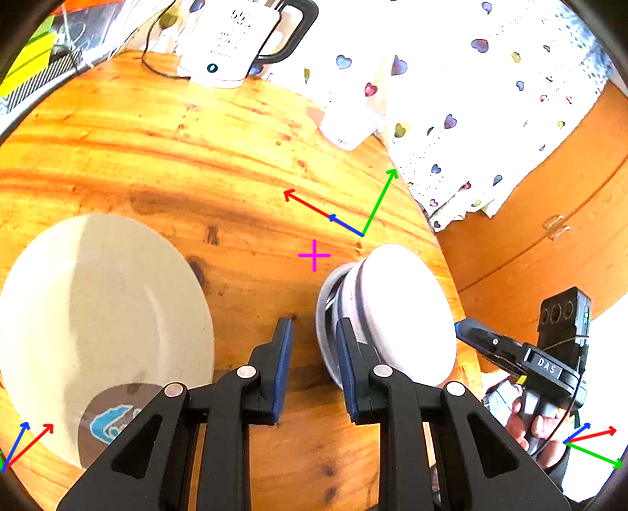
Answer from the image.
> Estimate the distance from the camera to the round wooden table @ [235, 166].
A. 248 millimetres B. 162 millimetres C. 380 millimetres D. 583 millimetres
A.
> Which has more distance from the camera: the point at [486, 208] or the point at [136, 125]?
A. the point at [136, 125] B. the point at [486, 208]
B.
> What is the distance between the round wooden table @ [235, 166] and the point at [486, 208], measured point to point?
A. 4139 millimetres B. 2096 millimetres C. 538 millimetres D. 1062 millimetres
D.
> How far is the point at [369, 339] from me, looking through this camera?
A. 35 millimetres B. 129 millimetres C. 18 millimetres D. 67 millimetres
B.
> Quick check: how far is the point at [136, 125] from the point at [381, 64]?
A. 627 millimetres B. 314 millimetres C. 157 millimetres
A.
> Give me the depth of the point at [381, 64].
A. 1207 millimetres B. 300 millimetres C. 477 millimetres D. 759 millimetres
C.
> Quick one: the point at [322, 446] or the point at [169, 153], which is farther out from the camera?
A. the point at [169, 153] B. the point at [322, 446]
A.
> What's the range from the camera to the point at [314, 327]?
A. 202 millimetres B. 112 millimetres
A.
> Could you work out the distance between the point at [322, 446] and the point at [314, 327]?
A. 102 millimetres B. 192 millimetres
A.
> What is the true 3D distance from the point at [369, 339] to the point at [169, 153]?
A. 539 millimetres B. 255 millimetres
B.
